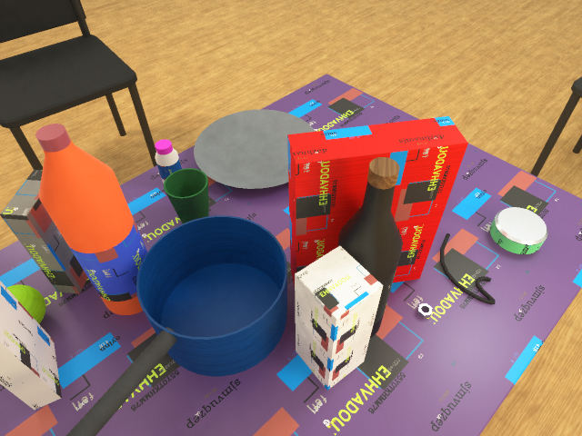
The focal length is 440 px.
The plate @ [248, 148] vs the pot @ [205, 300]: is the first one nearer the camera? no
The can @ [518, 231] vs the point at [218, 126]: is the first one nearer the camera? yes
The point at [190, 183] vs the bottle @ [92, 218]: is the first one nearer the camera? no
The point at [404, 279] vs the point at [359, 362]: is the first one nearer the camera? no
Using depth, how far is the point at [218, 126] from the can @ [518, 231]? Around 629 millimeters, point to point.
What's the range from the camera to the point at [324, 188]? The depth is 516 millimeters.
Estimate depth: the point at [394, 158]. The camera is 499 millimeters from the point at [394, 158].
